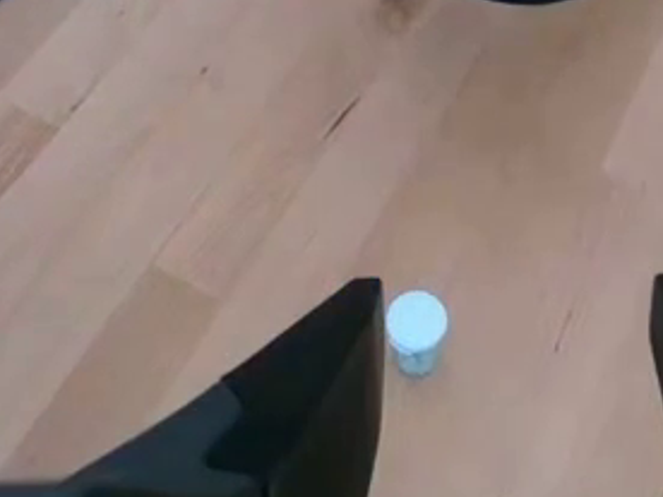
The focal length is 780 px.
Q1. From this vantage point, how far off is the surface at (34, 279)? Give it in millimeters. Answer in a sentence.
A1. From the lens, the surface at (34, 279) is about 434 millimetres away.

Q2. Looking at this photo, what's the depth of the surface at (272, 164)? Give it in millimeters. Answer in a sentence.
A2. As far as I can tell, the surface at (272, 164) is 446 millimetres from the camera.

Q3. how far the surface at (491, 411) from the surface at (272, 164)
Give it in millimeters. Answer in a sentence.
A3. Measured point to point, the surface at (491, 411) and the surface at (272, 164) are 181 millimetres apart.

Q4. Which is the more faraway one, the surface at (325, 246) or the surface at (359, 380)? Answer in a sentence.
A4. Comparing the surface at (325, 246) with the surface at (359, 380), the object at greater depth is the surface at (325, 246).

